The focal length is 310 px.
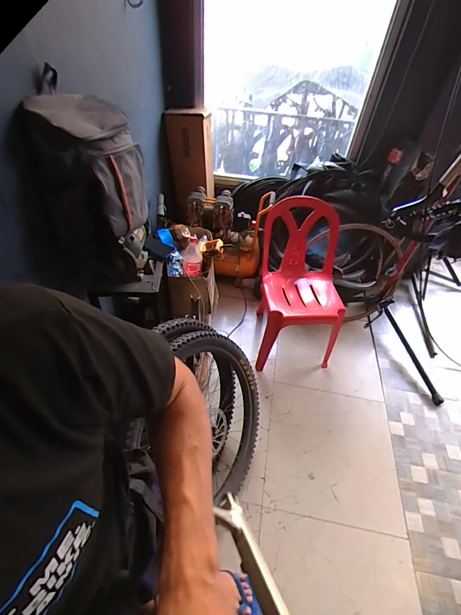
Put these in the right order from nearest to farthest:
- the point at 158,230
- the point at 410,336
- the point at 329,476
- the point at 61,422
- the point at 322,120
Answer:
the point at 61,422 < the point at 329,476 < the point at 158,230 < the point at 410,336 < the point at 322,120

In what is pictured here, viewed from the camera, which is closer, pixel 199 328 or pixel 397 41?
pixel 199 328

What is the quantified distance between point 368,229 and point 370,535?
145.8cm

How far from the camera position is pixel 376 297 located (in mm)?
2076

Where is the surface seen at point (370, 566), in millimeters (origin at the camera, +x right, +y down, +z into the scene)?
(533, 984, 1192)

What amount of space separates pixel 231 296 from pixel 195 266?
2.301 ft

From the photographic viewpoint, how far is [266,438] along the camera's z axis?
4.866 ft

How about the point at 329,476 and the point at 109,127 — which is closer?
the point at 109,127

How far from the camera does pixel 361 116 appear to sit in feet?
5.868

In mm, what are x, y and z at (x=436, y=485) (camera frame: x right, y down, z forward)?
(920, 798, 1404)

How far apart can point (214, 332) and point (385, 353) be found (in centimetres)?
120.3

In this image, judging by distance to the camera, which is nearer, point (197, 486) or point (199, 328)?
point (197, 486)

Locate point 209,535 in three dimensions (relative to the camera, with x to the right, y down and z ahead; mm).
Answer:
(-21, 232, 319)

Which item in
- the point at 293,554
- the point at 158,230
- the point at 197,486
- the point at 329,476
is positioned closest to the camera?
the point at 197,486

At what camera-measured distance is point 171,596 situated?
0.887ft

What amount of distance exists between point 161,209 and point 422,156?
4.781 ft

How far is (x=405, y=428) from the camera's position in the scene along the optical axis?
157.5cm

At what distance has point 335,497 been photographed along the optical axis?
1.346m

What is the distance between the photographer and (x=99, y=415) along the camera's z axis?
25.2 centimetres

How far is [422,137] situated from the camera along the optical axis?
5.610ft

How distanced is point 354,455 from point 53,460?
1565 millimetres

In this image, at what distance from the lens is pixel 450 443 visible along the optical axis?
1.547 metres

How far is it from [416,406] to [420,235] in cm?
89.2
